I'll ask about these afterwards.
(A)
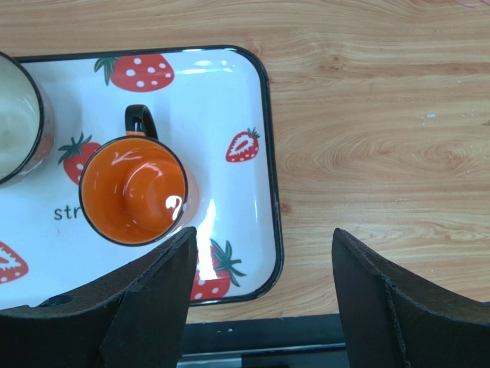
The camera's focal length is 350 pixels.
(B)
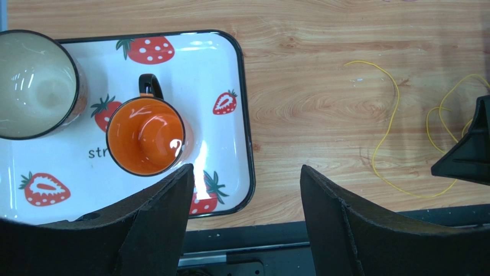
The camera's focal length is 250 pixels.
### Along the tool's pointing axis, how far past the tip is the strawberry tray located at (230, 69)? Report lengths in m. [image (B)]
0.238

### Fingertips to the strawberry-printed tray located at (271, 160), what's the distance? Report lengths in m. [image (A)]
0.222

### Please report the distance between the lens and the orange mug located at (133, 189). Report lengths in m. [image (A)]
0.355

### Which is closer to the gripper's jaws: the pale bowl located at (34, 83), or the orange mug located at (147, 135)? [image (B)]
orange mug

